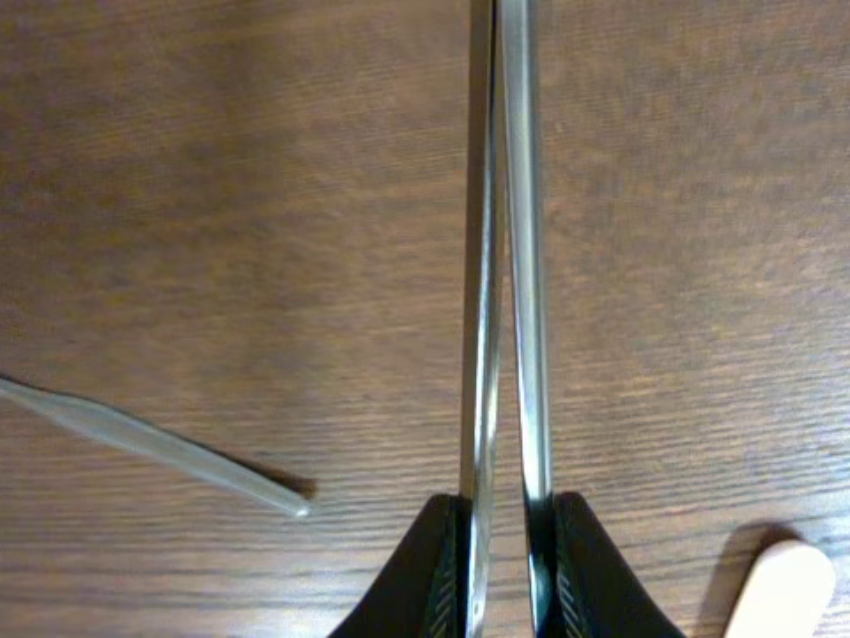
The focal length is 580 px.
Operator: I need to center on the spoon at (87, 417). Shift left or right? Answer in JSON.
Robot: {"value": "left"}
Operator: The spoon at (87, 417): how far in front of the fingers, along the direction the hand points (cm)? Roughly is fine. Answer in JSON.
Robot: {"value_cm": 6}
